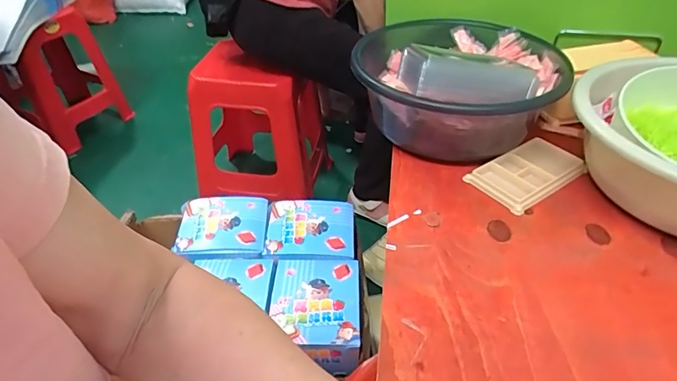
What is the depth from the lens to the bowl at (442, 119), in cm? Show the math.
Edges: (351, 65), (572, 85)
Real size across the line of sight ≈ 29.4 cm
Size in pixels = sqrt((572 - 351)^2 + (85 - 65)^2) = 222 px
Focal length ≈ 450 px
Depth = focal length * real size / size in pixels = 450 * 29.4 / 222 = 59.6 cm
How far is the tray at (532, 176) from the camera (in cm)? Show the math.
Edges: (462, 178), (586, 169)
Real size across the line of sight ≈ 14.8 cm
Size in pixels = sqrt((586 - 462)^2 + (178 - 169)^2) = 124 px
Depth = focal length * real size / size in pixels = 450 * 14.8 / 124 = 53.7 cm
